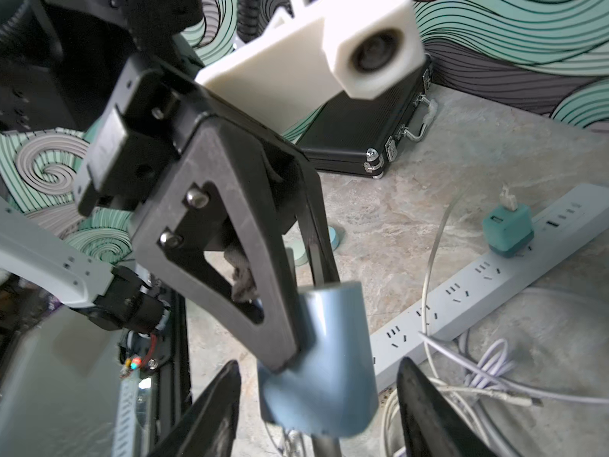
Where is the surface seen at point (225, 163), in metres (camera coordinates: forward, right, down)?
(0.087, -0.026, -0.020)

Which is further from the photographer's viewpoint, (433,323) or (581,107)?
(581,107)

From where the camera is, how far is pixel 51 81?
13.4cm

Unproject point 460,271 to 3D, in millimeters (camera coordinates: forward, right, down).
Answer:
(311, 193, 49)

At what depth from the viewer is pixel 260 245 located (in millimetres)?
87

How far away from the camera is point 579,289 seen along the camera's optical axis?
0.272m

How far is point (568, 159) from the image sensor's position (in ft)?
1.166

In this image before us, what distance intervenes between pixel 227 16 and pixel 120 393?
2.366ft

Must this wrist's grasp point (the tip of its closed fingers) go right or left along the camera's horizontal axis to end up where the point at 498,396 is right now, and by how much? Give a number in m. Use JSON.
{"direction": "right", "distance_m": 0.193}

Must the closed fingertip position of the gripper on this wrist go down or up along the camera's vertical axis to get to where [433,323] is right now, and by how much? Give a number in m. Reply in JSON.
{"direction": "down", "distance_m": 0.053}

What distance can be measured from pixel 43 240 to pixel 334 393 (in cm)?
47.9

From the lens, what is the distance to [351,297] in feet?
0.286

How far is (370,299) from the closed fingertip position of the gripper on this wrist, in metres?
0.290

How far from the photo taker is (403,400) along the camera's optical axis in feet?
0.304

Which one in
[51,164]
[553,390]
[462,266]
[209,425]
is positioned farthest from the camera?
[51,164]

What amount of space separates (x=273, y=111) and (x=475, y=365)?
312 mm

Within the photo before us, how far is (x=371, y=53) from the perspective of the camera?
0.092 metres

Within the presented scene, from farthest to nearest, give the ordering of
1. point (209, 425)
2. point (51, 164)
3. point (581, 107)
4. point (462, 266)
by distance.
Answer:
point (51, 164), point (581, 107), point (462, 266), point (209, 425)

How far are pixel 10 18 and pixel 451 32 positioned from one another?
62.1 centimetres

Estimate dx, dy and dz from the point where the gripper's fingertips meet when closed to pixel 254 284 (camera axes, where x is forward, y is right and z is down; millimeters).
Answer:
(2, -22, -30)

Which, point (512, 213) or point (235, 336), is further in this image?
point (512, 213)

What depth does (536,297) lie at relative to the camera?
28.6cm

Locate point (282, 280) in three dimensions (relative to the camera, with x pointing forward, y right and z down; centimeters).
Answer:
(8.6, -0.7, 1.6)

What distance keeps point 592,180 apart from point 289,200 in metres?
0.438

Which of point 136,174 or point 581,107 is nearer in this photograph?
point 136,174

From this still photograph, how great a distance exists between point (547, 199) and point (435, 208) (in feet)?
0.455

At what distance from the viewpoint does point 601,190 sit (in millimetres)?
290
